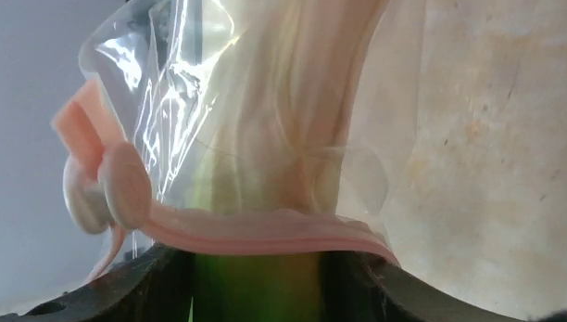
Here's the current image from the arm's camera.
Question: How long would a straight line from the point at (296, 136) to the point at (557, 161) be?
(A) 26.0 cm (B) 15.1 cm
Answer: (B)

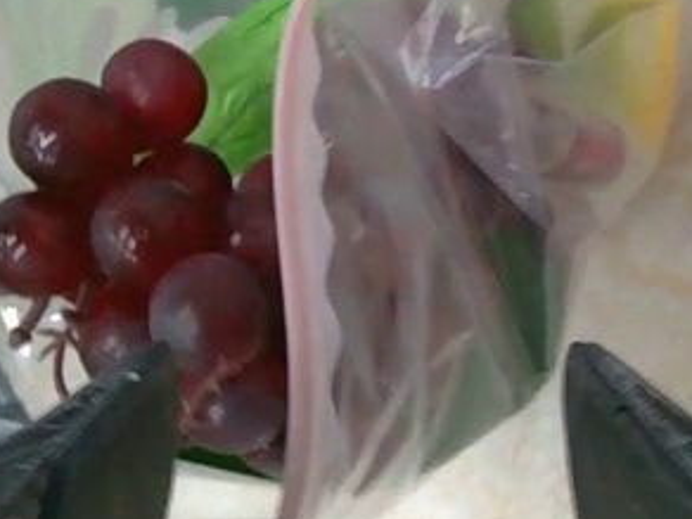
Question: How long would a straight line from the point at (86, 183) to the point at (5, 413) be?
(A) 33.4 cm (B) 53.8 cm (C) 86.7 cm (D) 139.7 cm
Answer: (A)

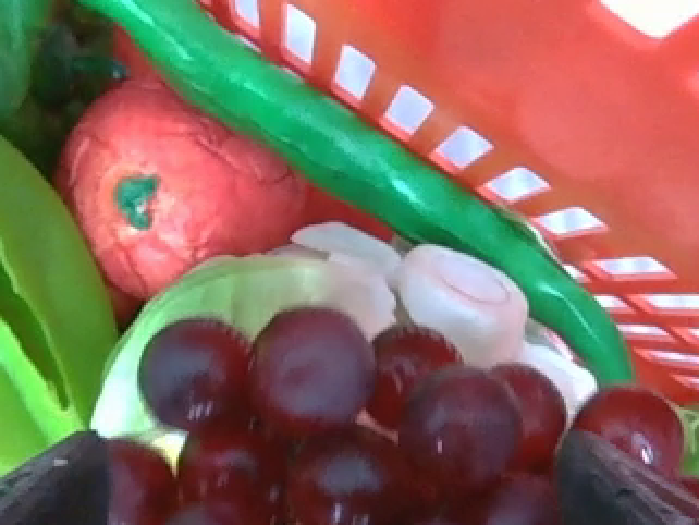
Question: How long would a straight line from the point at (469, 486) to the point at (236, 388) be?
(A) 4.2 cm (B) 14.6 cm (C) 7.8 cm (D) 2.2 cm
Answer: (A)

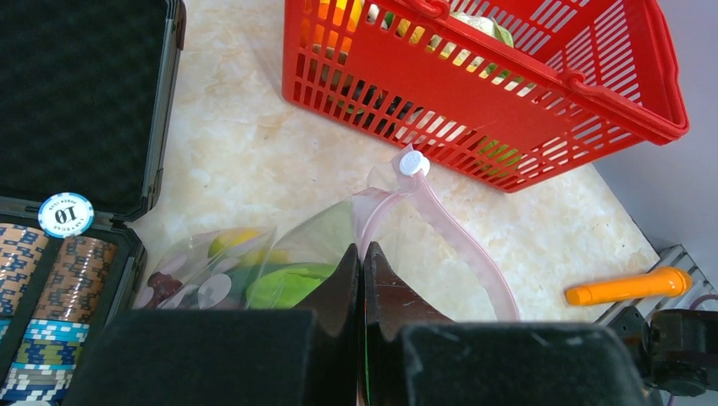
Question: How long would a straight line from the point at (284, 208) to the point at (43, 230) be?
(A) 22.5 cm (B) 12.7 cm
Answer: (A)

